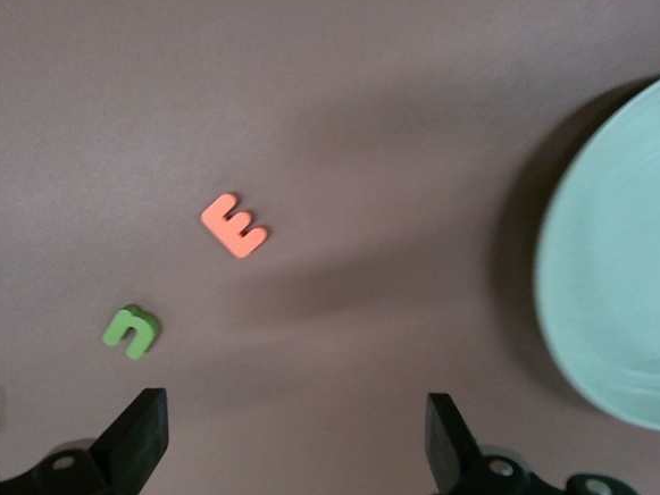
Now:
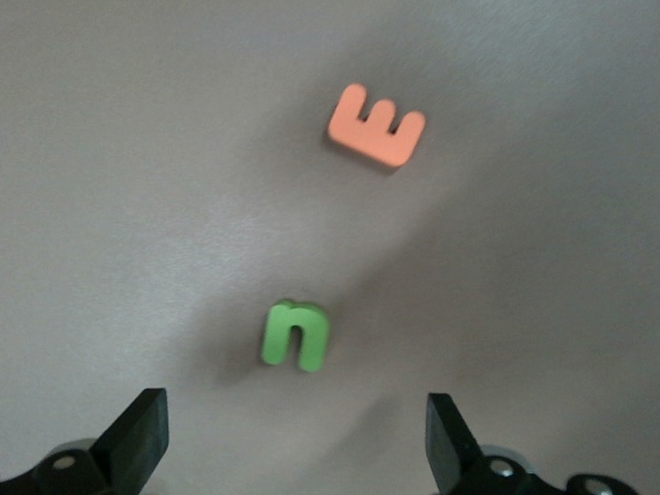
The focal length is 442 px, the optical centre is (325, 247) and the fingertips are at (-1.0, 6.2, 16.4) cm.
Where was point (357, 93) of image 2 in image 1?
[229, 200]
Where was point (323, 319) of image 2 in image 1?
[151, 329]
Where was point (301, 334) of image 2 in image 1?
[135, 333]
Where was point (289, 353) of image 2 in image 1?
[122, 343]
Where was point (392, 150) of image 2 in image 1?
[239, 246]
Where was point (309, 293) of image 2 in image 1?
[151, 307]
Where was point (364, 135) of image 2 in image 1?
[224, 229]
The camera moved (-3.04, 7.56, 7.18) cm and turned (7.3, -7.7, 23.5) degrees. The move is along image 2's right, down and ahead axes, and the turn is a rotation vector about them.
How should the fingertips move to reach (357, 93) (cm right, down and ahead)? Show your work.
Same point in image 1: (229, 200)
Lens distortion: small
With the camera's turn undone = (229, 200) rotated by (-7.3, 7.7, -23.5) degrees = (289, 285)
Shift in y = 285 − 93 = 192 px
Pixels from centre = 285 − 247 = 38 px
Depth = (focal length × move down − pixels from centre × move ahead) / shift = (442 × 7.56 − 38 × 7.18) / 192 = (3341.52 − 272.84) / 192 = 3068.68 / 192 = 16.0 cm
Right of the camera = (x − centre x) × depth / focal length = (357 − 325) × 16.0 / 442 = 1.2 cm
Down from the camera = (y − centre y) × depth / focal length = (93 − 247) × 16.0 / 442 = -5.6 cm
Offset = (right, down, depth) − fingertips = (1.2, -5.6, 16.0) − (-1.0, 6.2, 16.4) = (2.2, -11.8, -0.4) cm
Between the fingers? no
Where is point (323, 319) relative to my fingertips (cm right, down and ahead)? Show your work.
Same point in image 1: (151, 329)
Lens distortion: small
With the camera's turn undone = (151, 329) rotated by (-7.3, 7.7, -23.5) degrees = (267, 435)
Shift in y = 435 − 319 = 116 px
Pixels from centre = 435 − 247 = 188 px
Depth = (focal length × move down − pixels from centre × move ahead) / shift = (442 × 7.56 − 188 × 7.18) / 116 = (3341.52 − 1349.84) / 116 = 1991.68 / 116 = 17.2 cm
Right of the camera = (x − centre x) × depth / focal length = (323 − 325) × 17.2 / 442 = -0.1 cm
Down from the camera = (y − centre y) × depth / focal length = (319 − 247) × 17.2 / 442 = 2.8 cm
Offset = (right, down, depth) − fingertips = (-0.1, 2.8, 17.2) − (-1.0, 6.2, 16.4) = (0.9, -3.4, 0.8) cm
Between the fingers? no
